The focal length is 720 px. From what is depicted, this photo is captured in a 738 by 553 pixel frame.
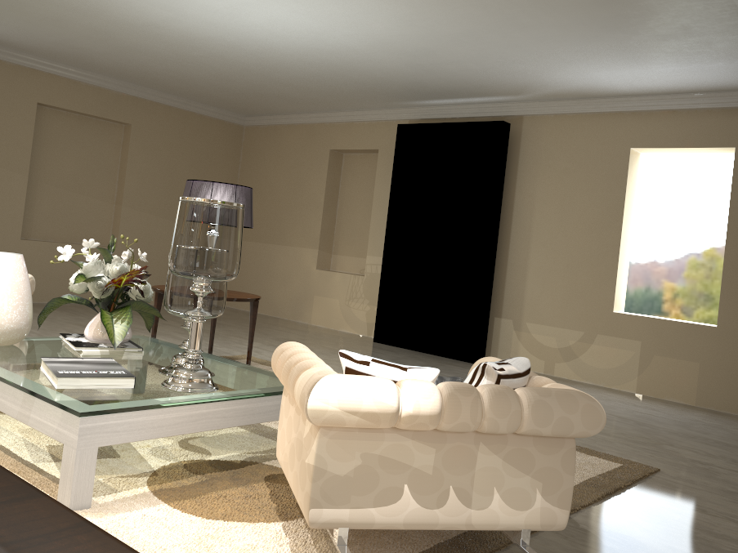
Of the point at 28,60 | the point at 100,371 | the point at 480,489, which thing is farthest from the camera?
the point at 28,60

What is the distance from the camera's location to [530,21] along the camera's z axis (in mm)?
4304

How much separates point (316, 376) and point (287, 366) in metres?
0.30

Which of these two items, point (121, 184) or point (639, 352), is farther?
point (121, 184)

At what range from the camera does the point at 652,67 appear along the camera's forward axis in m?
4.96

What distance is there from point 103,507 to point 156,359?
5.71 ft

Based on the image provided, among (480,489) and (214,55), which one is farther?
(214,55)

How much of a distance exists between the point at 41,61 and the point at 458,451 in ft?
21.2

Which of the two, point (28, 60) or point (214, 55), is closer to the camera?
point (214, 55)

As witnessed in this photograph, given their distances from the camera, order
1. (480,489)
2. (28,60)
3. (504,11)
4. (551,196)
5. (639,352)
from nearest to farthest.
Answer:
(480,489) < (504,11) < (639,352) < (551,196) < (28,60)

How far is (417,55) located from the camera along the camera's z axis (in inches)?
209

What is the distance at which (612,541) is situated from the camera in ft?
8.15

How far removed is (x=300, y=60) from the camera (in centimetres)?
585

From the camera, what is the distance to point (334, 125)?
26.0 feet

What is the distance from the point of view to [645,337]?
5707 millimetres

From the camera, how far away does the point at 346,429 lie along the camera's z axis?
188 cm

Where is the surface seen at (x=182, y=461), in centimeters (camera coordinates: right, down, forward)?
(-70, 69, 274)

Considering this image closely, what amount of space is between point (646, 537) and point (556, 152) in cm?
423

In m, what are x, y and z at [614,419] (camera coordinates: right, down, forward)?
(1.54, 0.89, 4.59)

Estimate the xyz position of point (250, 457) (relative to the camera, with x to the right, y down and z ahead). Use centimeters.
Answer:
(-47, 71, 289)

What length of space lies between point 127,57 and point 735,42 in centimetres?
491

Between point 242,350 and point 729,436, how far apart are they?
3417 millimetres

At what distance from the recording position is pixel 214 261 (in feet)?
8.30
